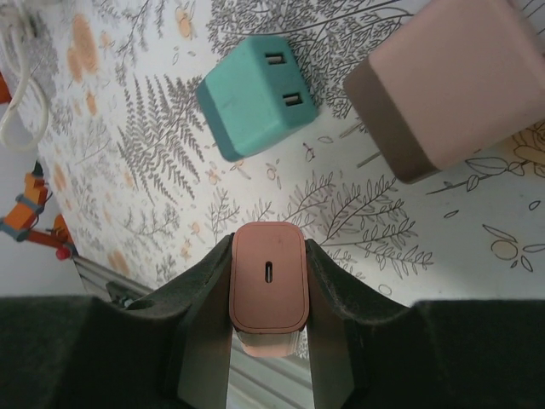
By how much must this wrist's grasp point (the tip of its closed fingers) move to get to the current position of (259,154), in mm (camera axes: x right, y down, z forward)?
(-6, -46, 35)

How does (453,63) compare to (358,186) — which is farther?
(358,186)

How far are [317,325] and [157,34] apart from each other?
19.9cm

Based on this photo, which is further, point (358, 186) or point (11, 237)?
point (11, 237)

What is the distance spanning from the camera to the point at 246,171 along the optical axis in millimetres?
196

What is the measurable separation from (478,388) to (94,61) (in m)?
0.337

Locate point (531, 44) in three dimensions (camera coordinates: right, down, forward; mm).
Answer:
(58, -36, 74)

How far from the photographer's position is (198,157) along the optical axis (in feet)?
0.740

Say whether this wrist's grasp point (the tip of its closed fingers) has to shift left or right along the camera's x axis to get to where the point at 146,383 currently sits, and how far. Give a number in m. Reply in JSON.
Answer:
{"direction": "left", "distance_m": 0.019}

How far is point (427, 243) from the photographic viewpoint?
0.438ft

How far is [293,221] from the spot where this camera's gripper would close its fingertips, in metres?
0.037

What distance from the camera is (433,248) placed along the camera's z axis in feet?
0.435

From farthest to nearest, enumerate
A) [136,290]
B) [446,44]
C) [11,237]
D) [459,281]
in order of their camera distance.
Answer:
[11,237] > [136,290] > [459,281] > [446,44]

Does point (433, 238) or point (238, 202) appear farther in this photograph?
point (238, 202)

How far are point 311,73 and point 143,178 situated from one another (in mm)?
207

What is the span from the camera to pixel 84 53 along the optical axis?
0.957 feet

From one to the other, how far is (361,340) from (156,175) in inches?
10.08

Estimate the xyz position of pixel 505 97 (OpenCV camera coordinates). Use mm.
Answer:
(55, -25, 79)

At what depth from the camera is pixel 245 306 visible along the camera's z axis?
0.115 metres

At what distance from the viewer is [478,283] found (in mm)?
125

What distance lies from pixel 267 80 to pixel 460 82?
7.0 cm

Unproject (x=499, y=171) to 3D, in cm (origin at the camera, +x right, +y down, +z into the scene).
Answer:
(7.3, -1.0, 10.8)

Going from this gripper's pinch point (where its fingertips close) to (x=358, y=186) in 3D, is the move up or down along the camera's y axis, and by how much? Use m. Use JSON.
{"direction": "up", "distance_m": 0.027}

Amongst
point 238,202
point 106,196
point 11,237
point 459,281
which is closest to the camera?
point 459,281

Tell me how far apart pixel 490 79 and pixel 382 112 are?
28 mm

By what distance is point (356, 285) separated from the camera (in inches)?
3.63

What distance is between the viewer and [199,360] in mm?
78
